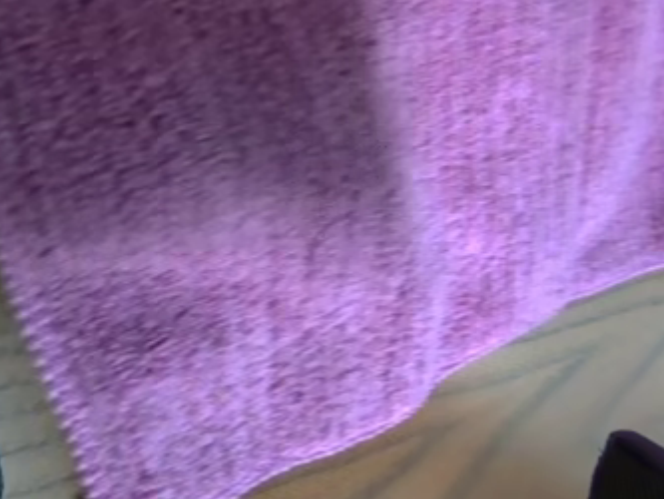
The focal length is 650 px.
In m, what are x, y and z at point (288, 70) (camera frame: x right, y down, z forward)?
(-0.008, -0.033, 0.120)

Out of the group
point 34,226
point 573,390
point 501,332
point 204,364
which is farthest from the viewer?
point 573,390

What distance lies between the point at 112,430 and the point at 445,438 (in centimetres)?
11.6

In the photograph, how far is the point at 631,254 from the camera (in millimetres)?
234

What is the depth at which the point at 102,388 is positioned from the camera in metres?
0.110

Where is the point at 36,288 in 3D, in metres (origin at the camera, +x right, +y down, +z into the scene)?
(-0.048, 0.006, 0.102)

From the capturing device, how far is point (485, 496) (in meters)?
0.227

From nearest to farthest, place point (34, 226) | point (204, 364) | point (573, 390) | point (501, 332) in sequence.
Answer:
point (34, 226) → point (204, 364) → point (501, 332) → point (573, 390)

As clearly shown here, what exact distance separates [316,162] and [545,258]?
9.5 cm

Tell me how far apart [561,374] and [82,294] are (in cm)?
18.6

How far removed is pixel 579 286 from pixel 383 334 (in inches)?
3.83

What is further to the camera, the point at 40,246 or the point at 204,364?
the point at 204,364

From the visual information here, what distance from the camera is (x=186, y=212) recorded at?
114 mm

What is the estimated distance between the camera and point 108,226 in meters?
0.106

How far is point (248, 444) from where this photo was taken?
137 mm

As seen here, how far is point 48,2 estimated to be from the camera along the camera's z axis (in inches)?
3.62

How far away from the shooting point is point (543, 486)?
25.7 centimetres

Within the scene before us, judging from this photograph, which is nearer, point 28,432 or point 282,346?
point 28,432

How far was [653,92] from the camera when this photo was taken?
222 millimetres

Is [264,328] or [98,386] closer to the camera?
[98,386]

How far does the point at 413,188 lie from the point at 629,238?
117mm

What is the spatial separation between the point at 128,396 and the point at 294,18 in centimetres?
7.4

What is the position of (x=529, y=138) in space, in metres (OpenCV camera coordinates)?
(0.052, -0.030, 0.175)
